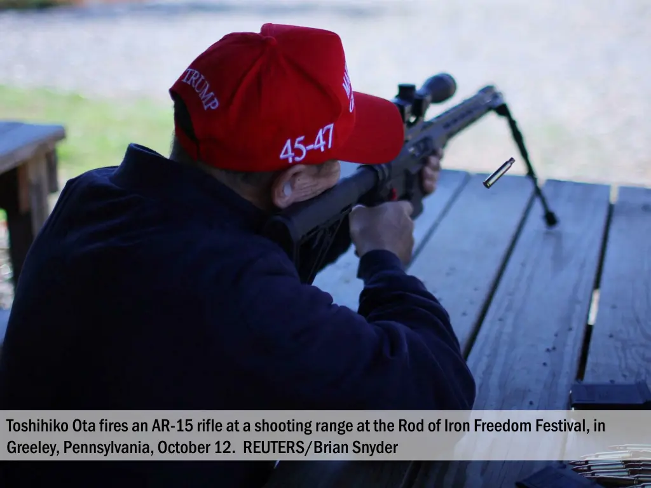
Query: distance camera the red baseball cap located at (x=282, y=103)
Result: About 45.4 inches
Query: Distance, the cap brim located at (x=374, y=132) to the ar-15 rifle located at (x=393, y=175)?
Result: About 6.6 inches
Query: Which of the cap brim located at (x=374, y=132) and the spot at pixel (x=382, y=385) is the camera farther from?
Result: The cap brim located at (x=374, y=132)
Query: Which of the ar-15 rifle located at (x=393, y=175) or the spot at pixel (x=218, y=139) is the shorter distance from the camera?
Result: The spot at pixel (x=218, y=139)
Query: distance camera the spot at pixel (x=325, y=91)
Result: About 46.2 inches
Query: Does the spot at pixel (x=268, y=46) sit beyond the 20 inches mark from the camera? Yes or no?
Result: Yes
